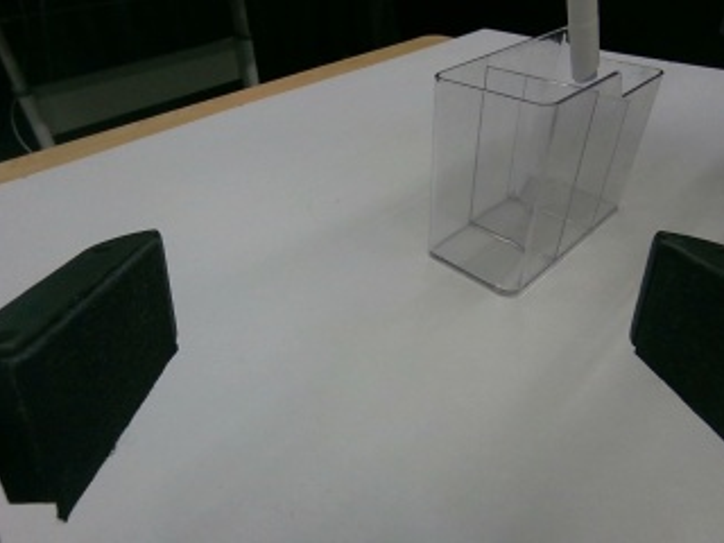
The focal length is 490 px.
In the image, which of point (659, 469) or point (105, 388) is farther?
point (659, 469)

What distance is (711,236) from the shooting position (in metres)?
0.290

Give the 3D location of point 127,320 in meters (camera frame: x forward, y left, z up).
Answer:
(0.077, 0.037, -0.008)

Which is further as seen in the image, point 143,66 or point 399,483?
point 143,66

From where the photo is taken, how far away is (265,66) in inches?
91.66

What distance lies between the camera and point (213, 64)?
1839 millimetres

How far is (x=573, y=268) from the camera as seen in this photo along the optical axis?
0.901 feet

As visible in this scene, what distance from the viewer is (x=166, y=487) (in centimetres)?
18.5

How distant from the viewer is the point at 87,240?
12.70 inches

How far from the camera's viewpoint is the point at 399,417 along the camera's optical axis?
0.670ft

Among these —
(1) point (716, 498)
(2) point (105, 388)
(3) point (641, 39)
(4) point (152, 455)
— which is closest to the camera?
(2) point (105, 388)

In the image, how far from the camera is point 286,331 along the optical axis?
0.247 meters

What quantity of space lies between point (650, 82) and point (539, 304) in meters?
0.131

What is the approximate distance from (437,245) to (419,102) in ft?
0.847

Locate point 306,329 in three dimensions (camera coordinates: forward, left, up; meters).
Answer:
(0.248, 0.028, -0.029)

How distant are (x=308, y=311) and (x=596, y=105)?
16.9 cm

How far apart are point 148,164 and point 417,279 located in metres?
0.263

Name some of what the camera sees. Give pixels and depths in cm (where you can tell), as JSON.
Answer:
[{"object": "pen", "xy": [582, 39]}, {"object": "box", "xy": [532, 170], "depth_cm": 21.6}]
